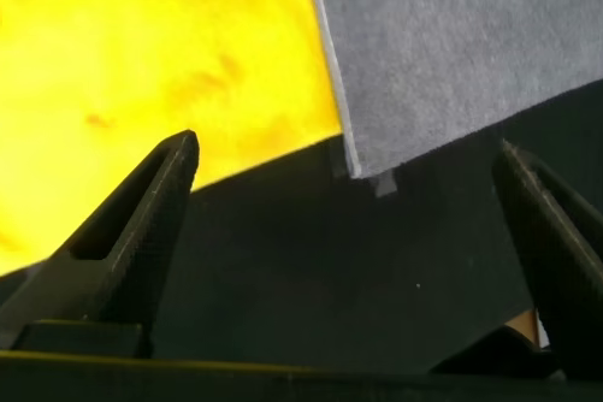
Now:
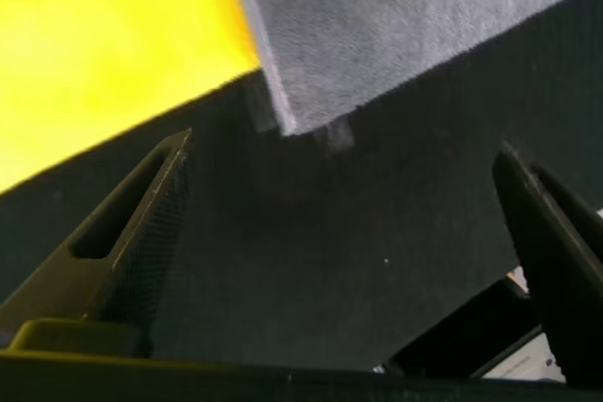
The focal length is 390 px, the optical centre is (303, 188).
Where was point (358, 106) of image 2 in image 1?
[401, 163]
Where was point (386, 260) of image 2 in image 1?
[418, 285]
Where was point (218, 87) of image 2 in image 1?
[313, 143]
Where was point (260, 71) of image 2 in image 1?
[342, 135]
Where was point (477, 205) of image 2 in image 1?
[489, 247]
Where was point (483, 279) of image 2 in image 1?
[497, 314]
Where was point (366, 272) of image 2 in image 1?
[403, 292]
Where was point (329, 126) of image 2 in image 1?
[380, 178]
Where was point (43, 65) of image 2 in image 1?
[221, 123]
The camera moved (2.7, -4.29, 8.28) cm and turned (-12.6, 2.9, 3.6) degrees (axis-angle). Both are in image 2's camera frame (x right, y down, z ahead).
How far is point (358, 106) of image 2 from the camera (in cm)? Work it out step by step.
Same point in image 1: (401, 163)
Lens distortion: small
Without the rotation = (401, 163) rotated by (12.6, -2.9, -3.6) degrees = (379, 69)
Disparity in y = 69 - 106 = -37 px
Pixels from centre = 69 - 188 = -119 px
Depth = (focal length × move down - pixels from centre × move ahead) / disparity = (390 × (-4.29) - (-119) × 8.28) / (-37) = (-1673.1 - (-985.32)) / (-37) = -687.78 / (-37) = 18.6 cm
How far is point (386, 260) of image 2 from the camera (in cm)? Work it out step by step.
Same point in image 1: (418, 285)
Lens distortion: small
Without the rotation = (418, 285) rotated by (12.6, -2.9, -3.6) degrees = (397, 190)
Disparity in y = 190 - 260 = -70 px
Pixels from centre = 190 - 188 = 2 px
Depth = (focal length × move down - pixels from centre × move ahead) / disparity = (390 × (-4.29) - 2 × 8.28) / (-70) = (-1673.1 - 16.56) / (-70) = -1689.66 / (-70) = 24.1 cm
